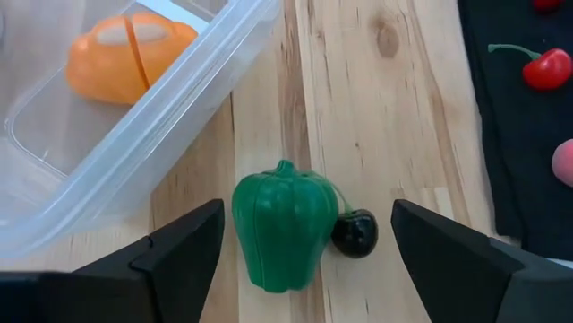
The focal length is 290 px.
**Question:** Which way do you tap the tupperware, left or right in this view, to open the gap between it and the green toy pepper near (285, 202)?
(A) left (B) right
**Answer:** A

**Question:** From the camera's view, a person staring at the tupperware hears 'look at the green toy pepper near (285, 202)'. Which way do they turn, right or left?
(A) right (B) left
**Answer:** A

